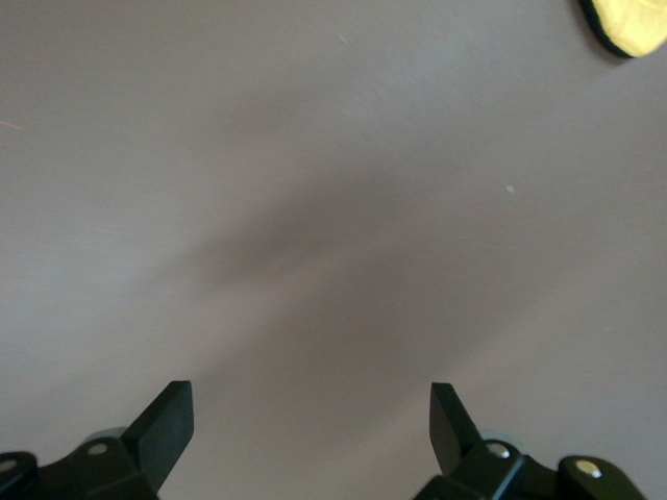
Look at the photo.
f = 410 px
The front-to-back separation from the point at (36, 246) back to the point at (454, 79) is 6 cm.
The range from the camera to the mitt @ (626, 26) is 33 cm.
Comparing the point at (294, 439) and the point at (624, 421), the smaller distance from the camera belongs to the point at (294, 439).
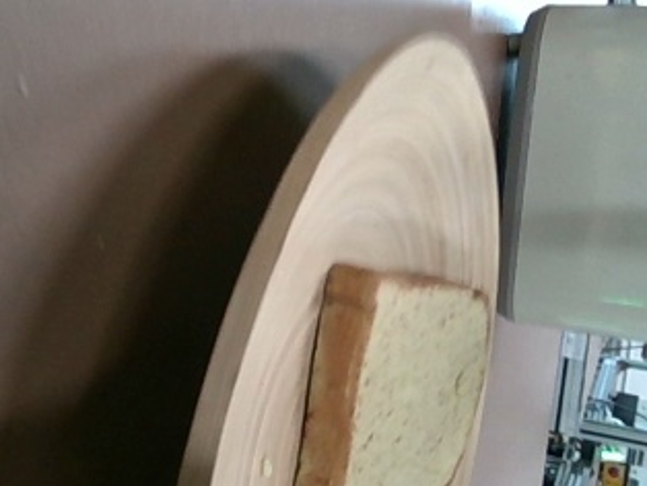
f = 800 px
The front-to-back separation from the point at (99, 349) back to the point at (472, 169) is 18 cm.
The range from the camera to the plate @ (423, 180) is 32 cm.
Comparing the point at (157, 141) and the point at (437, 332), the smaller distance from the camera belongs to the point at (157, 141).
